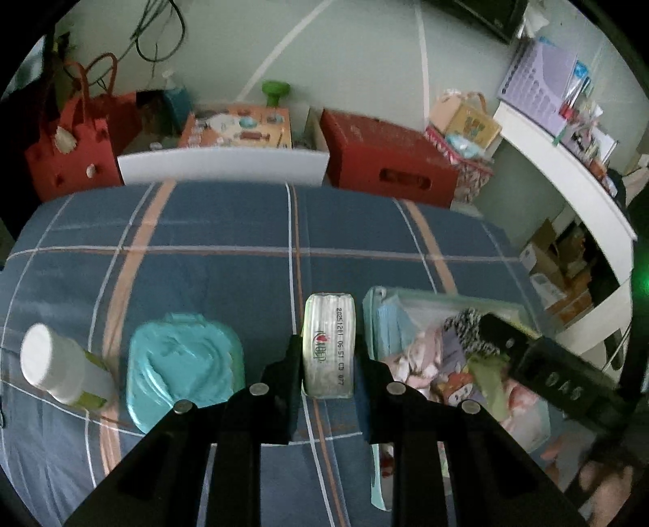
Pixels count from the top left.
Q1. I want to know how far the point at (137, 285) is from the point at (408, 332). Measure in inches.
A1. about 12.2 in

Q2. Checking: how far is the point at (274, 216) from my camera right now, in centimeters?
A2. about 34.4 cm

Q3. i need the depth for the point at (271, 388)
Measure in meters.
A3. about 0.077 m

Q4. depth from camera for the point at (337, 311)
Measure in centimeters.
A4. about 11.2 cm

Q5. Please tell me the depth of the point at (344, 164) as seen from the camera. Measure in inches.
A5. about 19.0 in

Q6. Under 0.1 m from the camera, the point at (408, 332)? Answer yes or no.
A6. no

